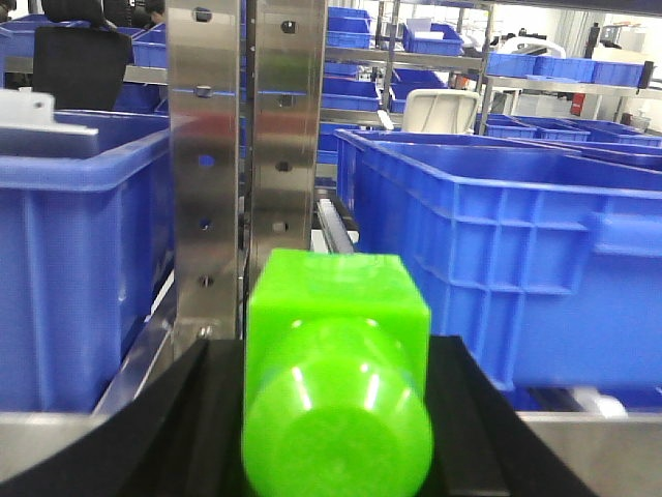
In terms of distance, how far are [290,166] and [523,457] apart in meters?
0.305

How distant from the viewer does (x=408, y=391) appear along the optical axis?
81 mm

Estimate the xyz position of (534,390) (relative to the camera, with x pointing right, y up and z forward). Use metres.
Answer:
(0.164, -0.126, 0.393)

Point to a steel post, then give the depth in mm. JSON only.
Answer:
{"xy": [279, 135], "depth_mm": 359}

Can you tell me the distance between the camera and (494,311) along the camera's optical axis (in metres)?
0.371

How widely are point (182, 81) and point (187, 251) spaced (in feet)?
0.394

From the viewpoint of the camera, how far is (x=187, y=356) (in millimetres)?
103

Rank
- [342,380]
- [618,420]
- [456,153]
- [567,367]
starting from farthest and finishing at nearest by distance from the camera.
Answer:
[456,153] → [567,367] → [618,420] → [342,380]

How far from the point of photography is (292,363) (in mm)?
83

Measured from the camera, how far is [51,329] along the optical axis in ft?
0.996

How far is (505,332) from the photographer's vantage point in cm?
37.6

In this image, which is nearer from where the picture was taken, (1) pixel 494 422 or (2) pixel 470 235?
(1) pixel 494 422

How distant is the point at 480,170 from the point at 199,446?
2.489 ft

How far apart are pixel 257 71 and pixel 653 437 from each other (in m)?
0.352

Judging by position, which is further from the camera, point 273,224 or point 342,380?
point 273,224

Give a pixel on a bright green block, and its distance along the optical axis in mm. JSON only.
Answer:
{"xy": [335, 351], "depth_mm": 84}

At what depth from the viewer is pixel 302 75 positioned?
34.5 cm

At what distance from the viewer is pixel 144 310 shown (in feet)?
1.356

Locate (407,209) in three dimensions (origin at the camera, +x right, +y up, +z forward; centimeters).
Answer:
(7.8, 1.4, 45.7)
